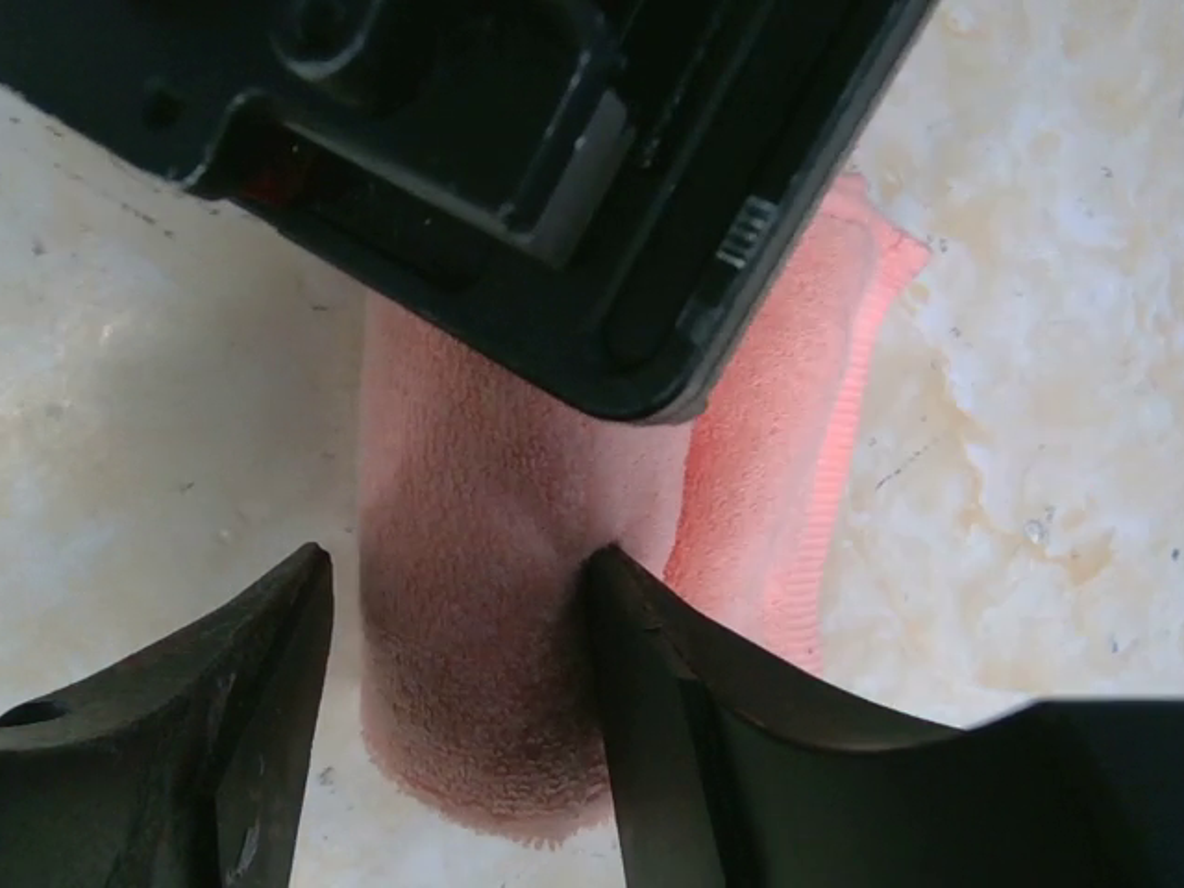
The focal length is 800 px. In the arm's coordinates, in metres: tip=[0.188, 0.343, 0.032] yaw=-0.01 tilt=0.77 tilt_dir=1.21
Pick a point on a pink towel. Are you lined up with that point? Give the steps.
Pink towel: at (507, 481)
Spot straight below the gripper: (462, 559)
Offset right in the image ≈ 0.001 m
Offset up in the image ≈ 0.019 m
Image right, in the arm's axes = (cos(yaw), sin(yaw)) = (cos(-0.01), sin(-0.01)) = (1.000, -0.010)
Image up, in the arm's axes = (-sin(yaw), cos(yaw)) = (0.010, 1.000)
Move = offset right × image right + offset up × image up = 0.001 × (1.000, -0.010) + 0.019 × (0.010, 1.000) = (0.001, 0.019) m
New position = tip + move = (0.188, 0.343) + (0.001, 0.019) = (0.189, 0.362) m
Distance to move = √(0.001² + 0.019²) = 0.019 m
Lined up (within 0.02 m)? 0.019 < 0.02, so yes
